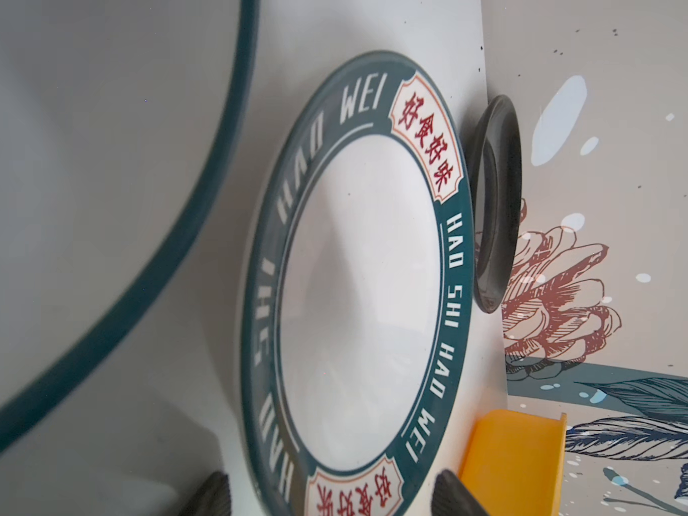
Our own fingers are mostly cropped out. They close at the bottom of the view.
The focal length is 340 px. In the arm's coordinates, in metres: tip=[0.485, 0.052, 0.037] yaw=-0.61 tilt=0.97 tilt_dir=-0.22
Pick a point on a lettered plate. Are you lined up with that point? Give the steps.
Lettered plate: pixel (354, 308)
Spot straight below the gripper: (293, 471)
Gap right in the image ≈ 0.052 m
Gap up in the image ≈ 0.037 m
Image right, in the arm's axes = (cos(yaw), sin(yaw)) = (cos(-0.61), sin(-0.61)) = (0.820, -0.573)
Image up, in the arm's axes = (-sin(yaw), cos(yaw)) = (0.573, 0.820)
Move = gap right * image right + gap up * image up = 0.052 * (0.820, -0.573) + 0.037 * (0.573, 0.820) = (0.064, 0.001) m
Goal = tip + move = (0.485, 0.052) + (0.064, 0.001) = (0.549, 0.053) m
Distance to move = sqrt(0.064^2 + 0.001^2) = 0.064 m
Lined up (within 0.02 m)? 0.064 >= 0.02, so no
